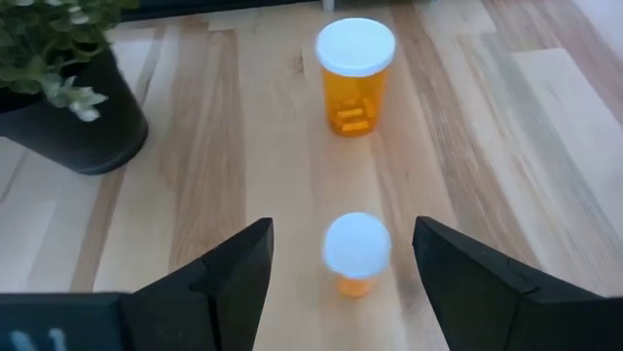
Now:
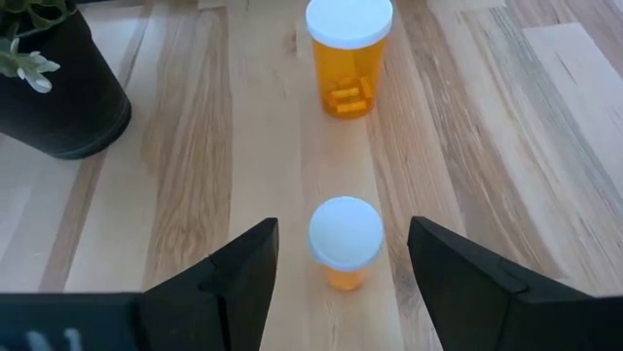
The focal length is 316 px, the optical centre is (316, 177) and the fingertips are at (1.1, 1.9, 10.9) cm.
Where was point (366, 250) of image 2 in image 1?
[374, 261]
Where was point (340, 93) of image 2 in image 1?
[345, 113]
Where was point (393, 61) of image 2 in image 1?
[393, 83]
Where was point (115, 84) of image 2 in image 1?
[135, 105]
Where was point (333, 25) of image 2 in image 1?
[341, 55]
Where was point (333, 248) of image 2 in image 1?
[344, 258]
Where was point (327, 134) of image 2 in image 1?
[333, 150]
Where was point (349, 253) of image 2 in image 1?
[359, 264]
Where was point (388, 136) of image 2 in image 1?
[390, 153]
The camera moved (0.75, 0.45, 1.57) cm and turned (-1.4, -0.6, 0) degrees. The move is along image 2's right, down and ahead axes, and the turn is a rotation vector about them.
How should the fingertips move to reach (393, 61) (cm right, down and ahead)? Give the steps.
In image 1: (393, 83)
Lens distortion: small
Corrected for the turn = (393, 83) rotated by (1.4, 0.6, 0) degrees = (397, 74)
Parallax in y = 74 - 61 = 13 px
Pixels from centre = 74 - 177 = -103 px
Depth = (focal length * move down - pixels from centre * move ahead) / parallax = (316 * 0.45 - (-103) * 1.57) / 13 = (142.2 - (-161.71)) / 13 = 303.91 / 13 = 23.4 cm
Right of the camera = (x - centre x) * depth / focal length = (393 - 316) * 23.4 / 316 = 5.7 cm
Down from the camera = (y - centre y) * depth / focal length = (61 - 177) * 23.4 / 316 = -8.6 cm
From the fingertips = (right, down, depth) - fingertips = (5.7, -8.6, 23.4) - (1.1, 1.9, 10.9) = (4.6, -10.5, 12.5) cm
Between the fingers? no
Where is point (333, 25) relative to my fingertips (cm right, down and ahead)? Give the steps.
In image 1: (341, 55)
Lens distortion: small
Corrected for the turn = (341, 55) rotated by (1.4, 0.6, 0) degrees = (345, 46)
Parallax in y = 46 - 25 = 21 px
Pixels from centre = 46 - 177 = -131 px
Depth = (focal length * move down - pixels from centre * move ahead) / parallax = (316 * 0.45 - (-131) * 1.57) / 21 = (142.2 - (-205.67)) / 21 = 347.87 / 21 = 16.6 cm
Right of the camera = (x - centre x) * depth / focal length = (333 - 316) * 16.6 / 316 = 0.9 cm
Down from the camera = (y - centre y) * depth / focal length = (25 - 177) * 16.6 / 316 = -8.0 cm
From the fingertips = (right, down, depth) - fingertips = (0.9, -8.0, 16.6) - (1.1, 1.9, 10.9) = (-0.2, -9.9, 5.7) cm
Between the fingers? no
